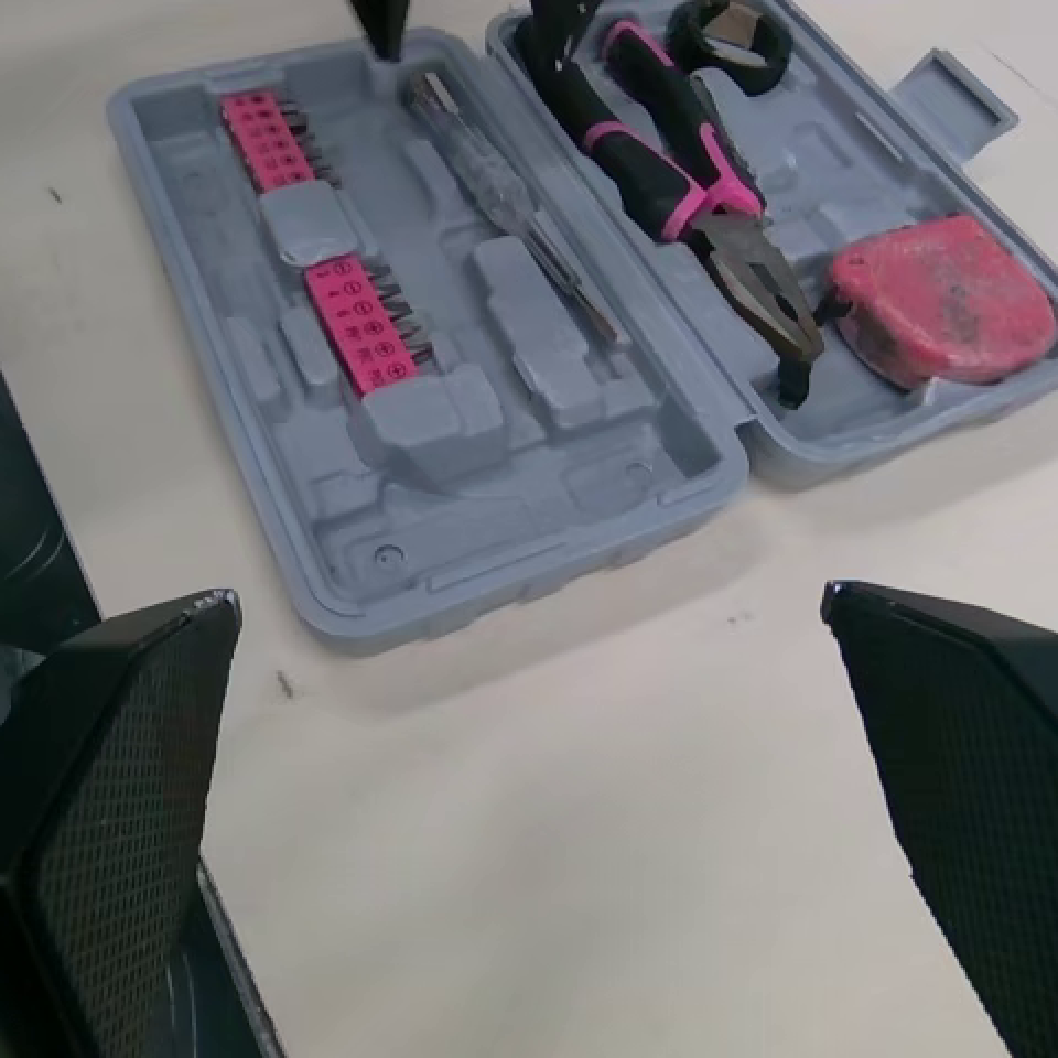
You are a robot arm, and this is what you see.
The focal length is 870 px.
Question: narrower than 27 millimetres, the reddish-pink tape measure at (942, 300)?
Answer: No.

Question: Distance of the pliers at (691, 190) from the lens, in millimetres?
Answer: 265 millimetres.

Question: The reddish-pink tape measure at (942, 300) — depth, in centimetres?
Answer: 25.2 centimetres.

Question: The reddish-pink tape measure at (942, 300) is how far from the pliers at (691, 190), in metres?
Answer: 0.081 metres.

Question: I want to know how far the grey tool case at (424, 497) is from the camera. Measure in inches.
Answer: 8.7 inches.

